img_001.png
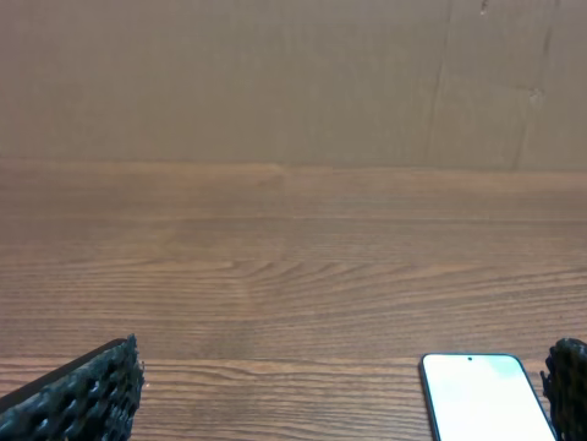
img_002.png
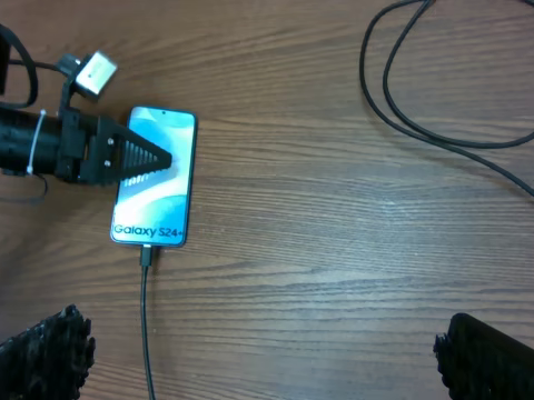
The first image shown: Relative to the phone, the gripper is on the left.
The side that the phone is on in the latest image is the left.
